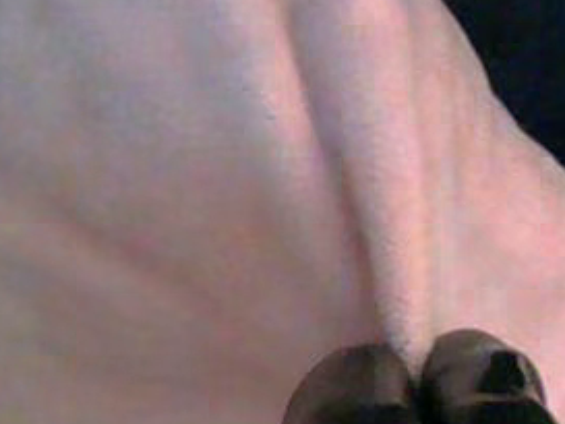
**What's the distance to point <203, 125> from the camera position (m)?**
Roughly 0.108 meters from the viewpoint.

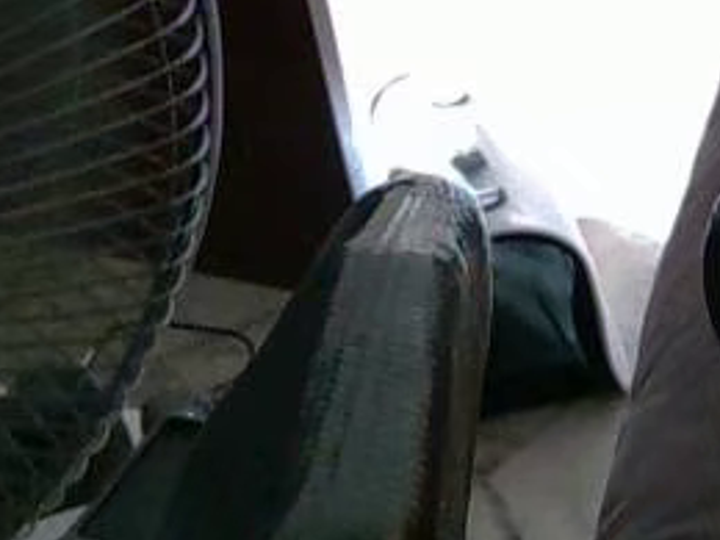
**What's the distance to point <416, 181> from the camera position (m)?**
Roughly 0.098 meters from the viewpoint.

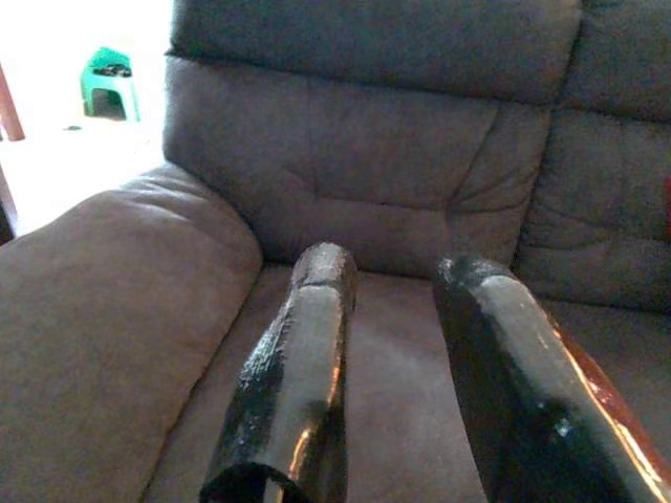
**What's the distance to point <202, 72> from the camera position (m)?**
Roughly 0.665 meters from the viewpoint.

